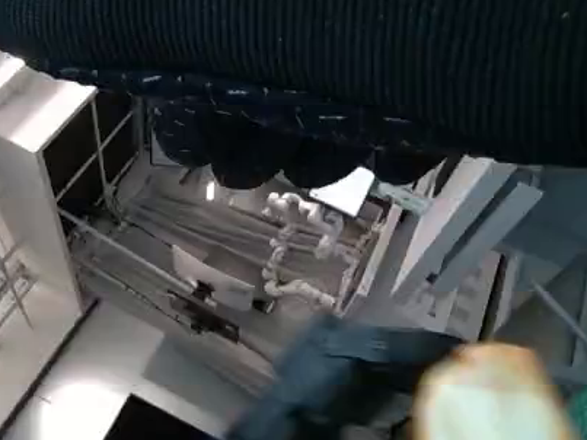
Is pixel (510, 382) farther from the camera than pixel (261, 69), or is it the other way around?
Pixel (510, 382).

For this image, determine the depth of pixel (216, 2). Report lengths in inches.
~3.7in.

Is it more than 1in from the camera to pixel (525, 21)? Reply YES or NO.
YES.

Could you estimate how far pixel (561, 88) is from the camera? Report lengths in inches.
~3.4in.

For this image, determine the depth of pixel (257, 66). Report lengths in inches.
~3.8in.

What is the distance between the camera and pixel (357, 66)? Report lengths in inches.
~3.7in.

